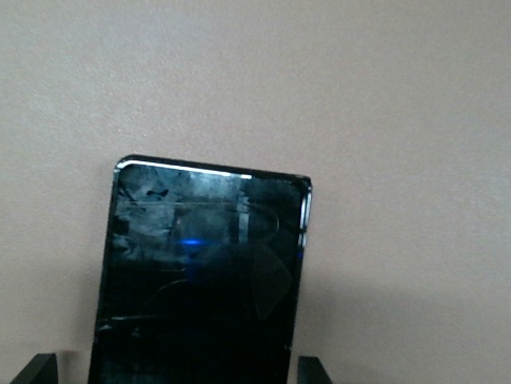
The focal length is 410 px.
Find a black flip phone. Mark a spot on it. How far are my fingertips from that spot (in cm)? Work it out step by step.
Where the fingertips would meet: at (181, 366), depth ≈ 16.4 cm
Black flip phone: at (203, 248), depth ≈ 14.3 cm
Ahead = object depth − fingertip depth = 14.3 − 16.4 = -2.1 cm
Right of the fingertips ≈ 0.9 cm
Down from the fingertips ≈ -4.9 cm
Straight-line distance = √(ahead² + right² + down²) = √((-2.1)² + 0.9² + (-4.9)²) = 5.4 cm
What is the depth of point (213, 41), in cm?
15.6
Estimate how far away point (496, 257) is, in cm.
15.9
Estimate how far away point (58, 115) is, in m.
0.155
